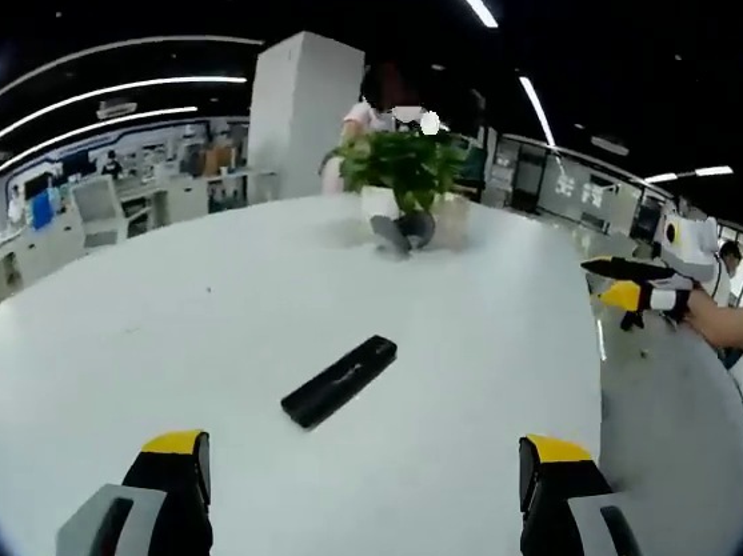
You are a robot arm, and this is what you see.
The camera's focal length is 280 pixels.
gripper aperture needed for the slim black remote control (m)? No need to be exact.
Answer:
0.04
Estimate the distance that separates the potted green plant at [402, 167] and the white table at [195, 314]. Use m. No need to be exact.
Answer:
0.54
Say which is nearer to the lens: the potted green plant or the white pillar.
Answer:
potted green plant
